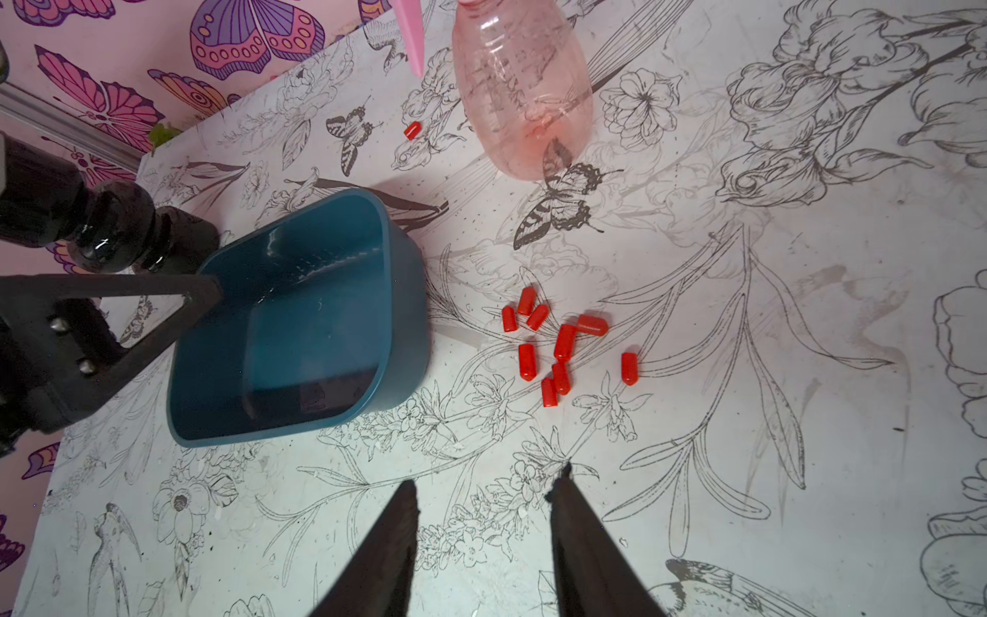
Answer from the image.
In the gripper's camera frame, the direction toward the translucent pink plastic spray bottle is up.
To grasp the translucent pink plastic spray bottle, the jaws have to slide right.
